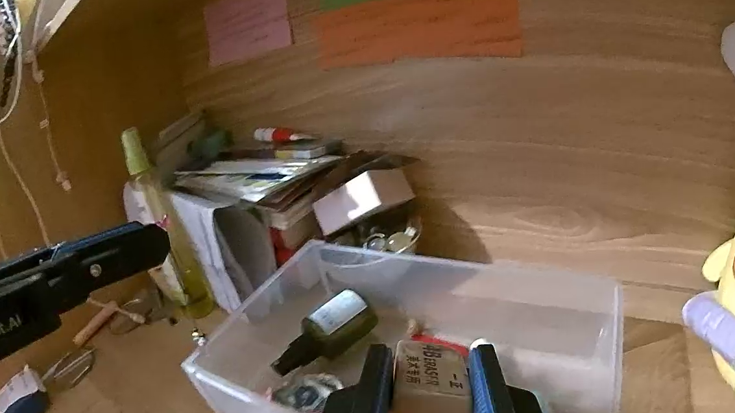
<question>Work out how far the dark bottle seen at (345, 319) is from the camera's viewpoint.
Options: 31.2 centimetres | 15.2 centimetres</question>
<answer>31.2 centimetres</answer>
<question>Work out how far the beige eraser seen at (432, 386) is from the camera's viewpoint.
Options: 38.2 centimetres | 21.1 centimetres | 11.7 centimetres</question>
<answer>11.7 centimetres</answer>
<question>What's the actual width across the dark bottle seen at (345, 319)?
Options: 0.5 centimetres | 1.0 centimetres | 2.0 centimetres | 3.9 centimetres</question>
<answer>3.9 centimetres</answer>
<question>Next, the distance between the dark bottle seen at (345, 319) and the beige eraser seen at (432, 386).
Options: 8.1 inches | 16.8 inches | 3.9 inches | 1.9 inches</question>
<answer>8.1 inches</answer>
